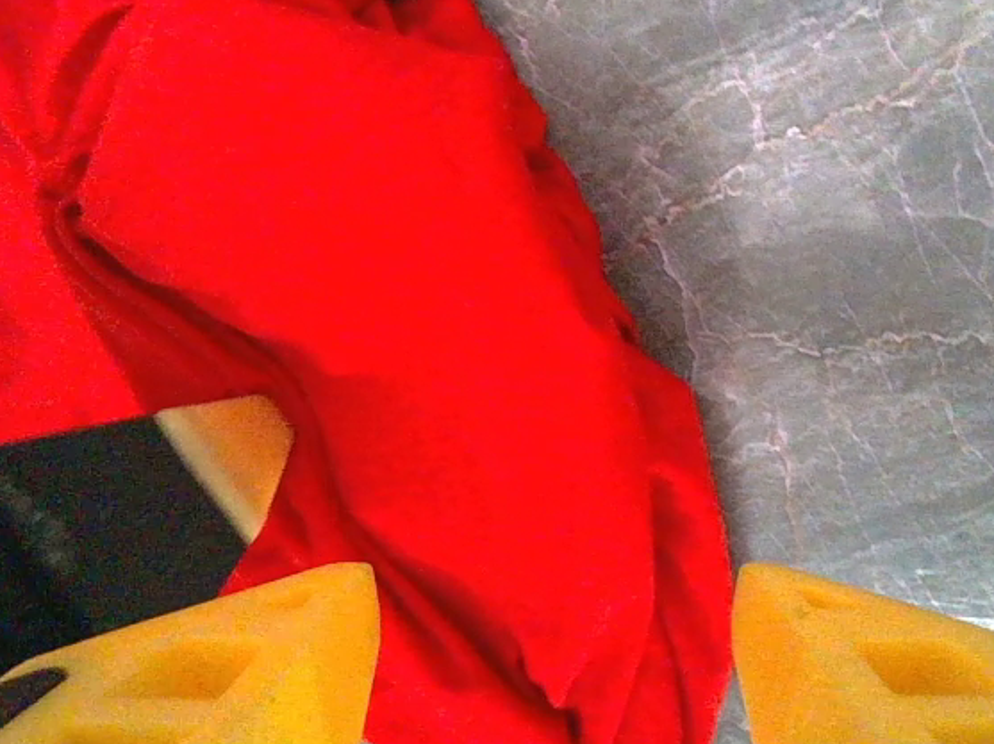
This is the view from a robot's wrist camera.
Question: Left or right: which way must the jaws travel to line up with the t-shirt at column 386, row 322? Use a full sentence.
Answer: Relative to the end effector, the t-shirt at column 386, row 322 falls on the left.

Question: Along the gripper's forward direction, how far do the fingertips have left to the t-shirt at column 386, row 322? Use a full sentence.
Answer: The t-shirt at column 386, row 322 lies ahead of the gripper tips, along the gripper axis, by 69 mm.

